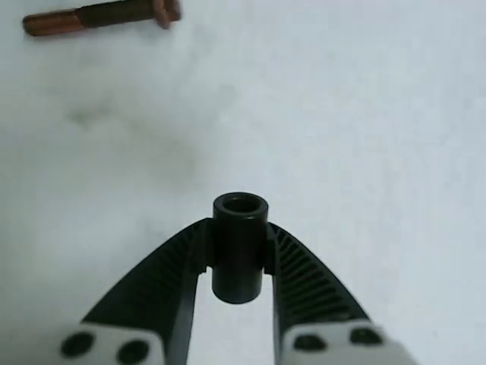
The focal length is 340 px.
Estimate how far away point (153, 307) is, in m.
0.09
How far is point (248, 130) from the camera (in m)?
0.18
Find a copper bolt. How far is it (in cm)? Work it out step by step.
Pixel: (105, 14)
Opposite edges: (22, 21), (180, 12)
Size in pixels = √((180 - 22)² + (21 - 12)²) = 158 px
True size ≈ 7.6 cm
Distance from the camera = focal length × true size / size in pixels = 340 × 7.6 / 158 = 16.4 cm
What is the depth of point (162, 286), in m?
0.09
